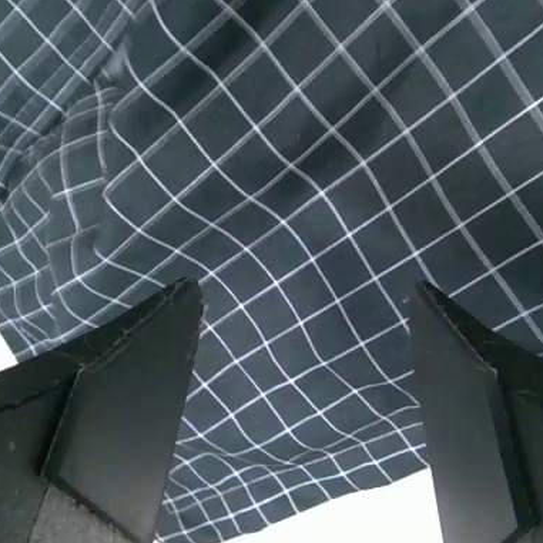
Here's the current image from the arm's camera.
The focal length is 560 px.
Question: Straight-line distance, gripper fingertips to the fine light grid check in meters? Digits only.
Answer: 0.060

